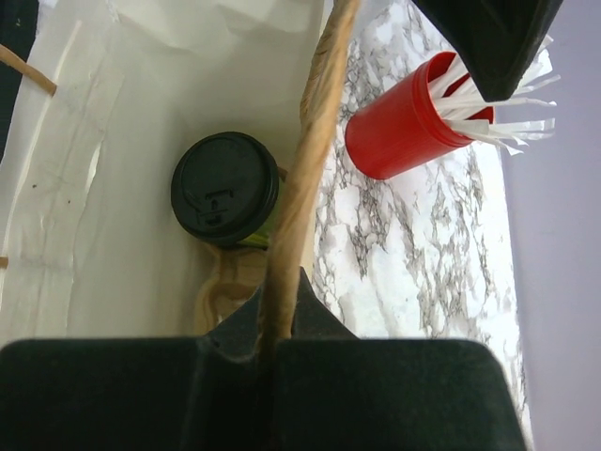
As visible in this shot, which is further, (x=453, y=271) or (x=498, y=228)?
(x=498, y=228)

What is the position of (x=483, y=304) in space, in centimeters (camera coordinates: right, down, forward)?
(29.0, 12.5, 59.1)

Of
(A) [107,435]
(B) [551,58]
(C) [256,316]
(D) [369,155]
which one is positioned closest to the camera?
(A) [107,435]

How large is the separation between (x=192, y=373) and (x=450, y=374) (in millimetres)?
24

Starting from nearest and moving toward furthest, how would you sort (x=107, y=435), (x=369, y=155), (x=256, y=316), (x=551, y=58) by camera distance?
(x=107, y=435)
(x=256, y=316)
(x=369, y=155)
(x=551, y=58)

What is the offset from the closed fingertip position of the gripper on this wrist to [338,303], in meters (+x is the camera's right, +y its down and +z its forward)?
(0.051, 0.077, 0.317)

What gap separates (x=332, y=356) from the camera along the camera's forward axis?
3.3 cm

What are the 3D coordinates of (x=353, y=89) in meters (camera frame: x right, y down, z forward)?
(0.074, -0.201, 0.536)

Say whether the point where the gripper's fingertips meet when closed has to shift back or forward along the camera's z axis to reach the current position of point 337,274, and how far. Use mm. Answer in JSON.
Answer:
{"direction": "forward", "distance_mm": 323}

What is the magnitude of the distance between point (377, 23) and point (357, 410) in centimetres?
65.7

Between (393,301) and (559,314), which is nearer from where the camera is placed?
(393,301)

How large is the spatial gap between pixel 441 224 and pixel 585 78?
1.050ft

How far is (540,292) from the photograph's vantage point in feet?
2.000

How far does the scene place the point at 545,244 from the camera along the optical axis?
1.998 feet

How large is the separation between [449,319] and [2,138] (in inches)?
22.94

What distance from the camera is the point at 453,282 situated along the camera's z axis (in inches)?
22.32

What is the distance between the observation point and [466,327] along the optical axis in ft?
1.852

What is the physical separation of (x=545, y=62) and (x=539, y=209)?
11.96 inches

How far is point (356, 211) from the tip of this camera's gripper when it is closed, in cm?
36.4

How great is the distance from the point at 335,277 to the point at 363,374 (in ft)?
1.453

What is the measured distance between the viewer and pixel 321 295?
0.457 meters

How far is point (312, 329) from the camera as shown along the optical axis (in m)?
0.085

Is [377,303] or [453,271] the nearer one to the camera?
[377,303]

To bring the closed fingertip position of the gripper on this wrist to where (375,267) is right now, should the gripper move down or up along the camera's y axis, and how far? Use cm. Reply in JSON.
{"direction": "down", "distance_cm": 3.4}

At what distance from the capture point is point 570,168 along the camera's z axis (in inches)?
22.92

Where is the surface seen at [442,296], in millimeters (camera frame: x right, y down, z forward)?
(210, 104, 552)

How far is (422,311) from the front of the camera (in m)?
0.529
